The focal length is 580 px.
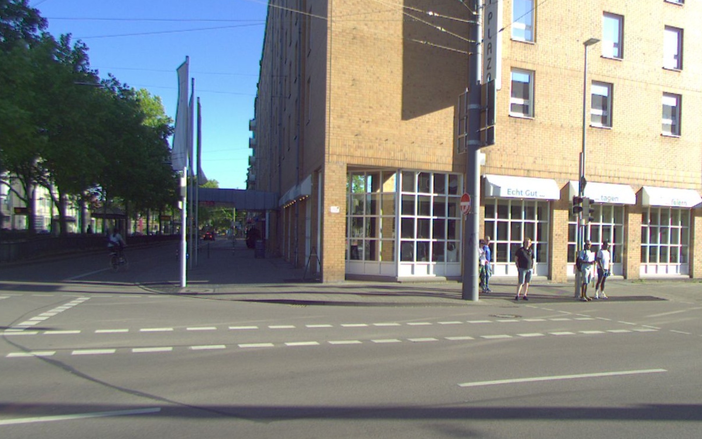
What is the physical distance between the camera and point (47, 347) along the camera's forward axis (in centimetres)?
804

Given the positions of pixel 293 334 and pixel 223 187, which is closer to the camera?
pixel 293 334

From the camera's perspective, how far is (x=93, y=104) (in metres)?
35.8

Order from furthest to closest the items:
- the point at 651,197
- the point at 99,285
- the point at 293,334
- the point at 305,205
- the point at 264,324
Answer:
the point at 305,205
the point at 651,197
the point at 99,285
the point at 264,324
the point at 293,334

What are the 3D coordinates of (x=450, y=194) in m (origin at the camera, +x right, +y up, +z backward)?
(3.64, 0.88, -20.92)

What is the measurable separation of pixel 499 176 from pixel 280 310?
11250 millimetres

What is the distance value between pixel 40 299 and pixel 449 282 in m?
12.2

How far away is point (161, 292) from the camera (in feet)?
55.0

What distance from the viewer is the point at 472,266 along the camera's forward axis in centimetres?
1628

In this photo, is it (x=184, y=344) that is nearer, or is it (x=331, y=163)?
(x=184, y=344)

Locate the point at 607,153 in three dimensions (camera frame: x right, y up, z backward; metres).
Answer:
(10.36, 2.58, -22.81)

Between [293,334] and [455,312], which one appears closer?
[293,334]

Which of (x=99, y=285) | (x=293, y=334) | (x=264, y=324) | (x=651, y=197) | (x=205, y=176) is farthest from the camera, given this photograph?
(x=205, y=176)

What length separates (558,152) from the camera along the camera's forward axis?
22.1 m

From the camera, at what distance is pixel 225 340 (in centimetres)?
875

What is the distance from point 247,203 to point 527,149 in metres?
20.2

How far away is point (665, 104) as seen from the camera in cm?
2406

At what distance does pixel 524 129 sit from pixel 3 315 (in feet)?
56.7

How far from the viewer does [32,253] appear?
30.4 m

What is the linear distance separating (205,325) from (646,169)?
20.2 meters

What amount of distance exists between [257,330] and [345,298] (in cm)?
554

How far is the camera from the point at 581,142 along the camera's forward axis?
2239cm

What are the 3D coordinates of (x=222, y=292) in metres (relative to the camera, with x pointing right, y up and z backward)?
(-3.57, -1.98, -16.55)
